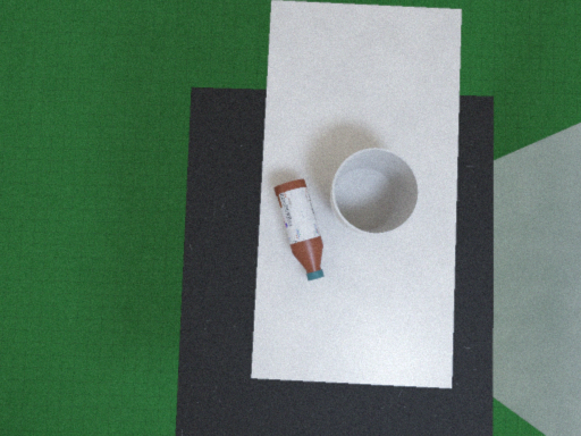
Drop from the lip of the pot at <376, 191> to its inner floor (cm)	11.5
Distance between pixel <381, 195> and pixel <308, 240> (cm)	16.6
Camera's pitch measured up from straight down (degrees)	4
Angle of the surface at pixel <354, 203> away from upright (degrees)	90
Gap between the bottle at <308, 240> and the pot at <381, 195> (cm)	3.1
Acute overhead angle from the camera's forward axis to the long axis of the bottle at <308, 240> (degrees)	16
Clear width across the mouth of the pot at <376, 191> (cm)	13.1
